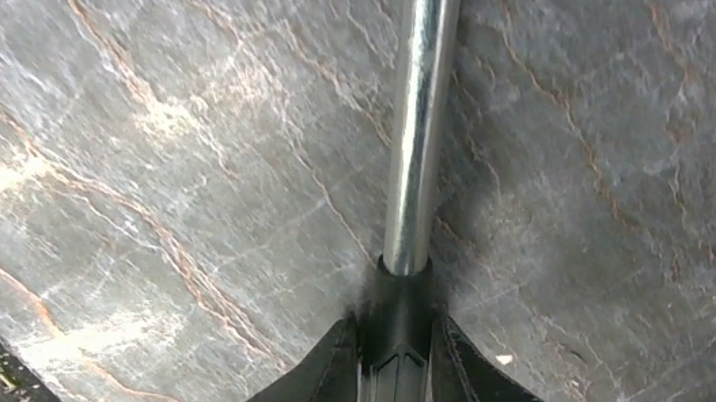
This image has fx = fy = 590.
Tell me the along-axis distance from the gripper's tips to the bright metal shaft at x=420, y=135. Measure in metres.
0.007 metres.
